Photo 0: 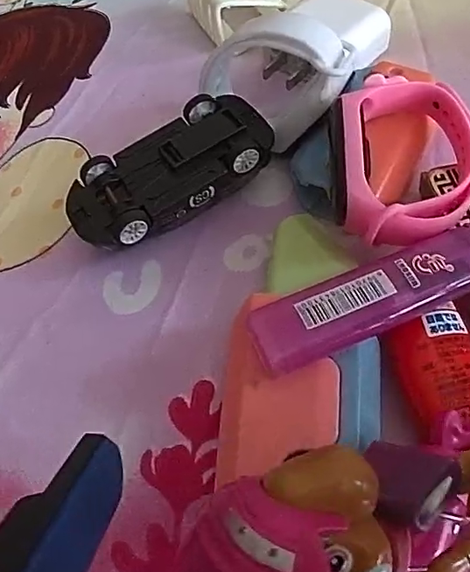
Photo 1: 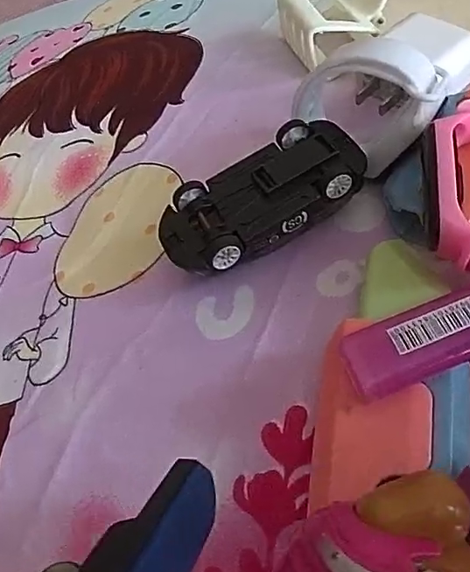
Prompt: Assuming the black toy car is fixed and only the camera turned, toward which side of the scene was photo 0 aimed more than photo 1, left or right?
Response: right

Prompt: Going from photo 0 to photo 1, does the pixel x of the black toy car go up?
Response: yes

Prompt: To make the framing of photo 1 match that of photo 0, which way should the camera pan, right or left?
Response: right

